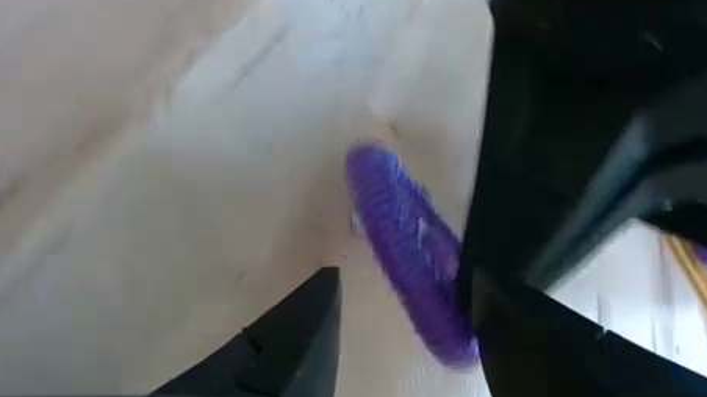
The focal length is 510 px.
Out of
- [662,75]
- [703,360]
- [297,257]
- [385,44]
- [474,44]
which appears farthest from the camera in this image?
[703,360]

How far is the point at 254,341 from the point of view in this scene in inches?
2.84

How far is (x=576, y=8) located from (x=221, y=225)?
9.1cm

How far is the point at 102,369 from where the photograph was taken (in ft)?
0.303

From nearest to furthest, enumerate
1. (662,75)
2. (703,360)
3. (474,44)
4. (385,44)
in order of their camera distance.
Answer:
(662,75), (385,44), (474,44), (703,360)

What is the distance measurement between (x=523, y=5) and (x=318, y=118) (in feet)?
0.206

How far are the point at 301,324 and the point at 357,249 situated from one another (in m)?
0.063

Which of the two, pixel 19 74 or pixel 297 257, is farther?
pixel 297 257

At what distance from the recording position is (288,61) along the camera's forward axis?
15.2 cm

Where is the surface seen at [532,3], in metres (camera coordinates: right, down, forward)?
(0.041, -0.044, 0.115)

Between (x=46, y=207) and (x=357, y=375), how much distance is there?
0.252 feet

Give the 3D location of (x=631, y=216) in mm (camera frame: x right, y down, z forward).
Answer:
(69, 5, 125)

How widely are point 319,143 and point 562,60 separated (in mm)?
67

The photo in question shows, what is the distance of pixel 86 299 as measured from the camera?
0.095 m

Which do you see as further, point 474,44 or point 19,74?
point 474,44

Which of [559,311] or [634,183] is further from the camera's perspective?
[634,183]

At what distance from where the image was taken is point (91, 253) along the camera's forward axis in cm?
9.9

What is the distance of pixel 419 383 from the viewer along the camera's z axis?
13.6cm

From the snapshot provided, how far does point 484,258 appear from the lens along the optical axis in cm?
11.8

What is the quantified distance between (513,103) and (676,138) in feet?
0.119

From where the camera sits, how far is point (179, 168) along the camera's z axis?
117 millimetres

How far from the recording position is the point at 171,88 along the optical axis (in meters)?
0.124

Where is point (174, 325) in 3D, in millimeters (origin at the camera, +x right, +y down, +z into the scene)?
(-36, 26, 103)
